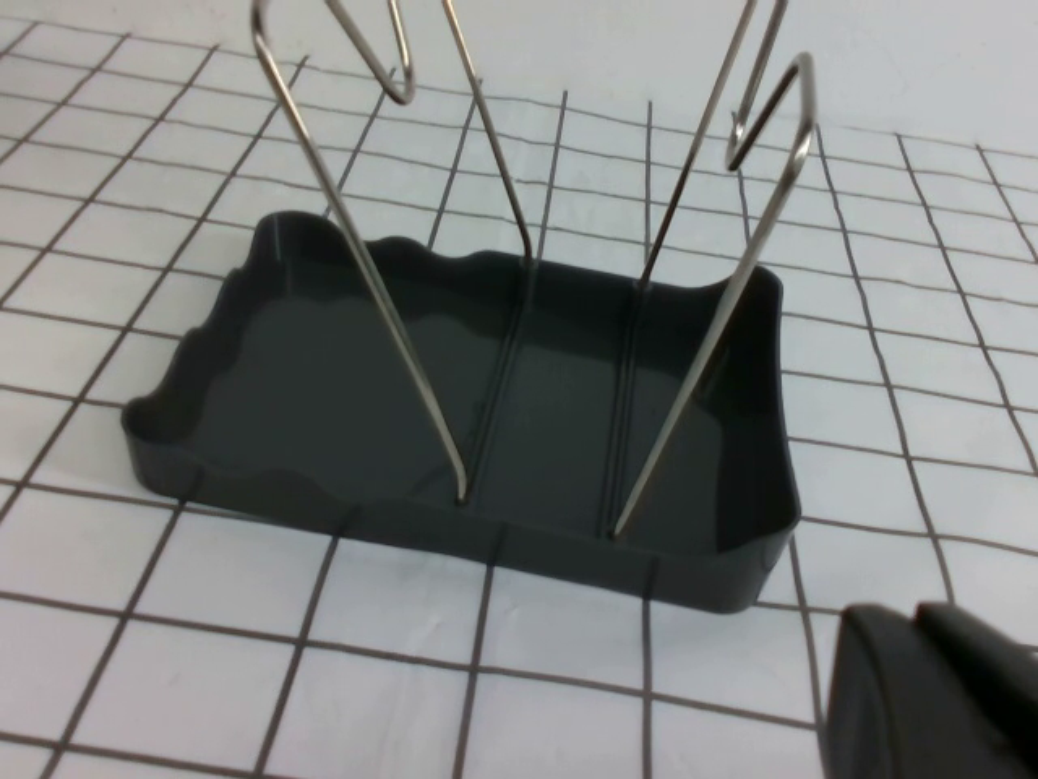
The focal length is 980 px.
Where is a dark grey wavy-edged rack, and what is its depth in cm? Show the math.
Pixel: (286, 417)
Opposite edges: (191, 331), (788, 449)
Span in pixels = sqrt((788 - 191)^2 + (449 - 331)^2) = 609 px
Physical span ≈ 22.7 cm
Depth = focal length * physical span / span in pixels = 980 * 22.7 / 609 = 36.5 cm
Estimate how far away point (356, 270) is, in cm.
43.2
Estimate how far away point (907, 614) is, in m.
0.341
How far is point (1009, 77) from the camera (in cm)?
59.0
